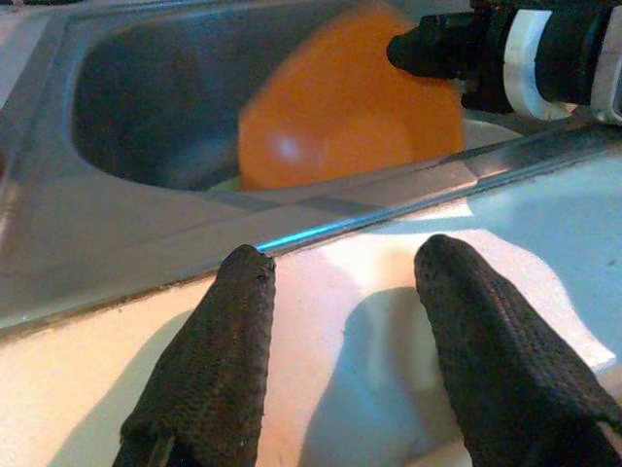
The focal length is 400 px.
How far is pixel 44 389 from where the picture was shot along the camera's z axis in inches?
3.73

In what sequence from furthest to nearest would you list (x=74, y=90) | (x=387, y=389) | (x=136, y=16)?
(x=136, y=16) → (x=74, y=90) → (x=387, y=389)

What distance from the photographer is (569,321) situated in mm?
111

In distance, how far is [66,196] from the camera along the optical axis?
0.510ft

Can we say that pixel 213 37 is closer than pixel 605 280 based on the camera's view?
No

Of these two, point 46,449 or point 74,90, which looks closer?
point 46,449

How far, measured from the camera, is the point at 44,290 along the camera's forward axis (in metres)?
0.114

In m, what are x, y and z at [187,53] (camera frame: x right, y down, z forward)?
(-0.137, -0.199, 0.409)

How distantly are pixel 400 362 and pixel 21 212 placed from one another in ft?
0.481

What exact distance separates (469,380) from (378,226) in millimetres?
71

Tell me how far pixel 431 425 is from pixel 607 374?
0.051 metres

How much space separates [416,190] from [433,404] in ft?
0.254

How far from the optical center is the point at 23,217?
14.2 cm

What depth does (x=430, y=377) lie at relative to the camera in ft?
0.317

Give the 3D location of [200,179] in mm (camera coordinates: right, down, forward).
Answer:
(-133, -69, 448)

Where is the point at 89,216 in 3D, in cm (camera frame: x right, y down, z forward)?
(-8.4, -0.9, 14.3)

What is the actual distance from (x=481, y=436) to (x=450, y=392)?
0.013 meters

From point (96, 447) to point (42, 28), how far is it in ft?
1.365

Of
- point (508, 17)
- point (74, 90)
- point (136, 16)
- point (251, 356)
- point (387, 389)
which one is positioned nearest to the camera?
point (251, 356)

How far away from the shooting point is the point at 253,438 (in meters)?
0.070

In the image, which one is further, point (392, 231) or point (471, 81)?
point (471, 81)

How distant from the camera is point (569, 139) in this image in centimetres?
17.6

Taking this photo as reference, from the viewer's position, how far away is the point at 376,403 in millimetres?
92
